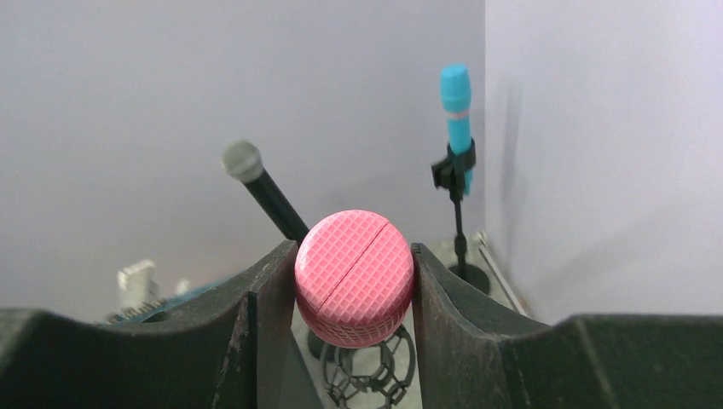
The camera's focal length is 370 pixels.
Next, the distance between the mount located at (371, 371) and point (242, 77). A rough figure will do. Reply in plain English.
Somewhere around 56 centimetres.
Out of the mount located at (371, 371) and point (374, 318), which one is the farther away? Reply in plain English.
It's the mount located at (371, 371).
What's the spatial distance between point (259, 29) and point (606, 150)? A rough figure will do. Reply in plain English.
Just about 50 centimetres.
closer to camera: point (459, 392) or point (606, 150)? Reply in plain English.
The closer one is point (459, 392).
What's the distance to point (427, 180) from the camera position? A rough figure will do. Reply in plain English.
Close to 78 centimetres.
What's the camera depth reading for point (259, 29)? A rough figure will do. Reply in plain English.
Looks like 56 centimetres.
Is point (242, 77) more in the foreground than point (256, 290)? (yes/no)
no
